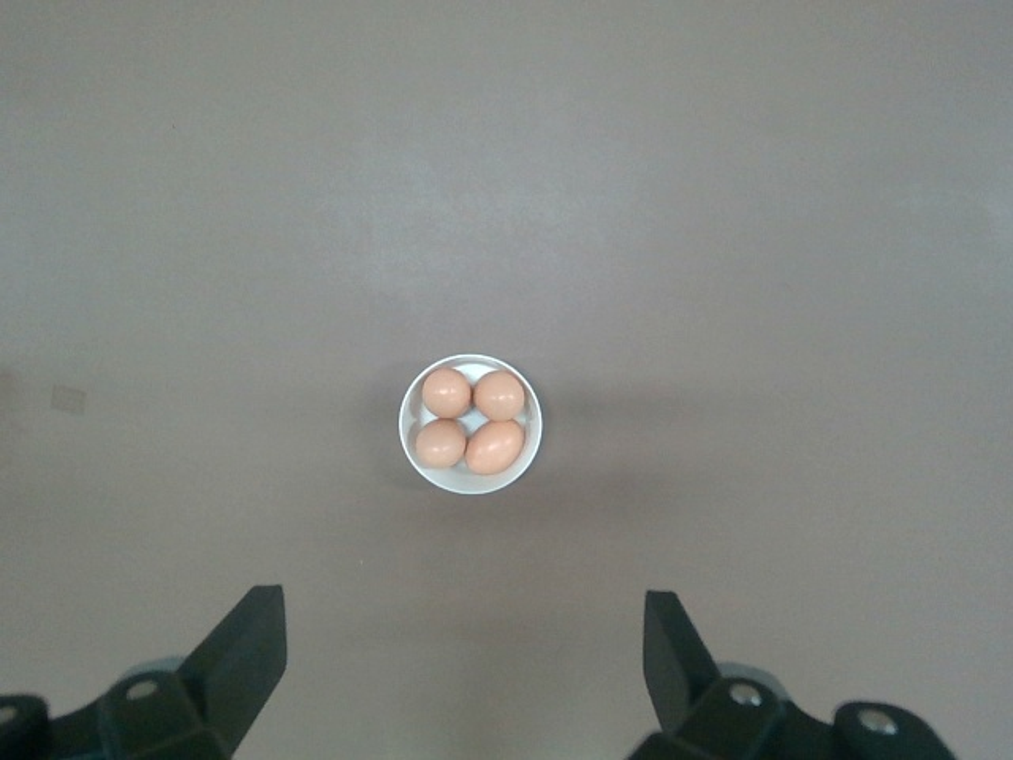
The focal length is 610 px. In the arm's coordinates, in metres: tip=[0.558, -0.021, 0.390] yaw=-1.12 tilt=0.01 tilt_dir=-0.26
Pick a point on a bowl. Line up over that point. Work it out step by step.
Bowl: pixel (469, 423)
Spot straight below the gripper: (492, 408)
Error right in the picture ~ -0.021 m
Error up in the picture ~ -0.019 m
Picture right, in the arm's axes = (cos(yaw), sin(yaw)) = (cos(-1.12), sin(-1.12)) = (0.436, -0.900)
Picture up, in the arm's axes = (-sin(yaw), cos(yaw)) = (0.900, 0.436)
Move = error right * picture right + error up * picture up = -0.021 * (0.436, -0.900) + (-0.019) * (0.900, 0.436) = (-0.026, 0.011) m
Target = tip + move = (0.558, -0.021) + (-0.026, 0.011) = (0.532, -0.010) m
Distance to move = sqrt((-0.026)**2 + 0.011**2) = 0.028 m
Lined up before moving (within 0.02 m)? 0.028 >= 0.02, so no
